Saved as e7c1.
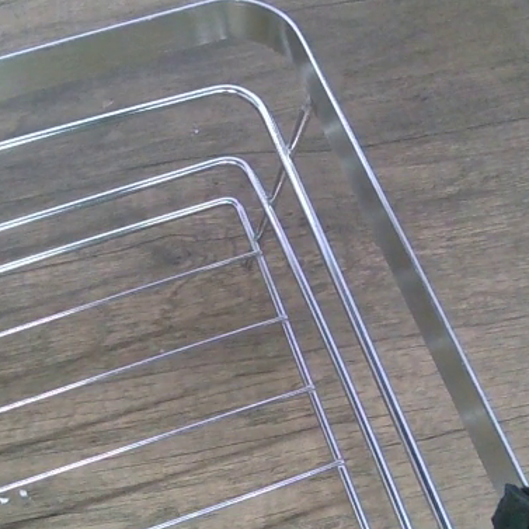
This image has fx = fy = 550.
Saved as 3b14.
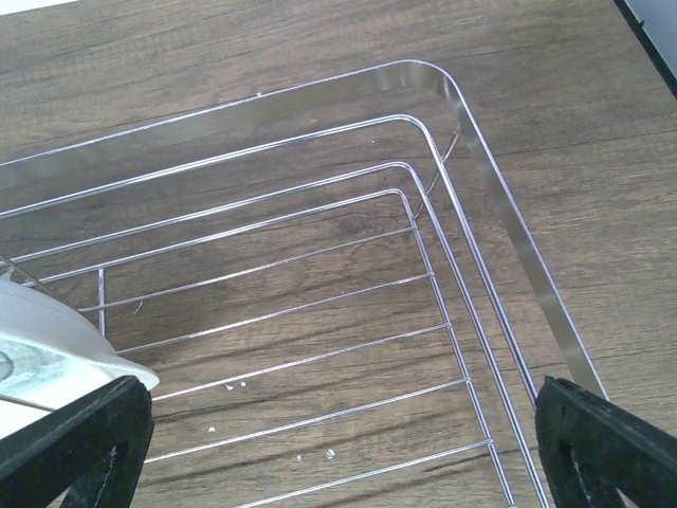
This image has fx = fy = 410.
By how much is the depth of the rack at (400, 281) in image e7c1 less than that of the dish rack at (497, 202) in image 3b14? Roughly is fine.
1 in
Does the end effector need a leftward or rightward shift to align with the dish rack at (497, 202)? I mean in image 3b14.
right
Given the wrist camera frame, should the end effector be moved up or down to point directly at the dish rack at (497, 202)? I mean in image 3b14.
up
